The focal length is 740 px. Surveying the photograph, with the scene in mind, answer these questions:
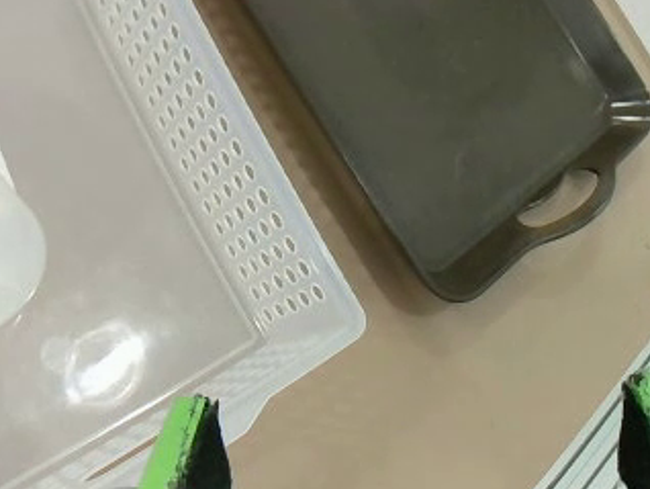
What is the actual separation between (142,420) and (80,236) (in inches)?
3.53

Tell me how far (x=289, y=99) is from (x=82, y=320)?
169 mm

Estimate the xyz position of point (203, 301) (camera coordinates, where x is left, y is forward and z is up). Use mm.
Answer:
(59, 357, -28)

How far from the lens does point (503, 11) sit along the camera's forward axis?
50.8 centimetres

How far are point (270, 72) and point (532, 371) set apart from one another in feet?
0.791

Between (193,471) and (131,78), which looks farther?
(131,78)

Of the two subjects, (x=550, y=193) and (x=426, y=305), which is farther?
(x=550, y=193)

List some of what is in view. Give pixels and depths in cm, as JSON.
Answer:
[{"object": "basket", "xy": [213, 154], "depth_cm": 33.1}]

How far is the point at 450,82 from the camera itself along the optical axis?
466 mm

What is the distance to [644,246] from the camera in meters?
0.527

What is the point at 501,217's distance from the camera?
45.8 centimetres

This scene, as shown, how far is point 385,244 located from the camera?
41.7 cm

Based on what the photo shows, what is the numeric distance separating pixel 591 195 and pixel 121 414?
319mm

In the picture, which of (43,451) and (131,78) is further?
(131,78)

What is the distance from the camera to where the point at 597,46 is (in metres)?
0.535

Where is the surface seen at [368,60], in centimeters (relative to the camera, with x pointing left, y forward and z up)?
(-2.6, 43.8, 11.1)

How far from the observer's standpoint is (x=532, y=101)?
0.498 m

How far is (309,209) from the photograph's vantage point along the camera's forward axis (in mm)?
402
